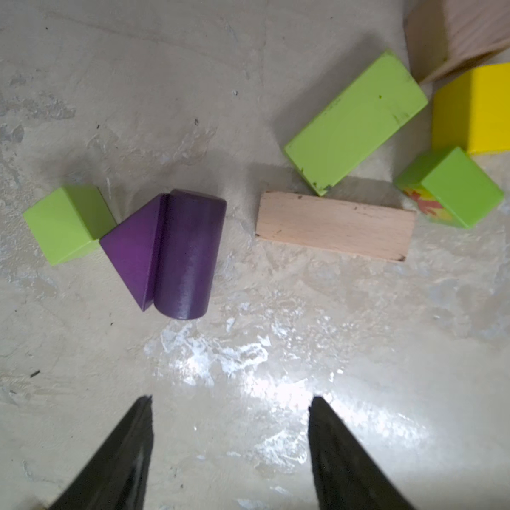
Can I get the width of the green cube at (382, 100)? No need to be exact. Tell me briefly. The green cube at (382, 100) is roughly 3 cm across.
Range to the green cube at (382, 100)? No need to be exact. Tell me briefly. The depth of the green cube at (382, 100) is 13 cm.
